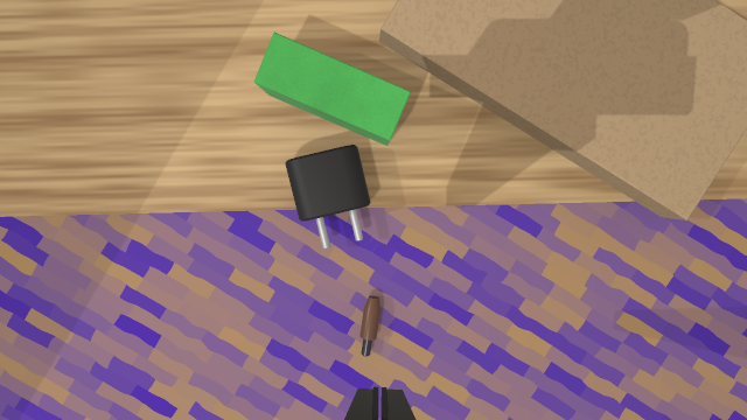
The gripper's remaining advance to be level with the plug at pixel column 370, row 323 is 11.1 centimeters.
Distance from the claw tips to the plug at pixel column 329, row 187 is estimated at 12.1 centimeters.
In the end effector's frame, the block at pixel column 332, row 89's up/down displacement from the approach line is 11.7 centimeters up.
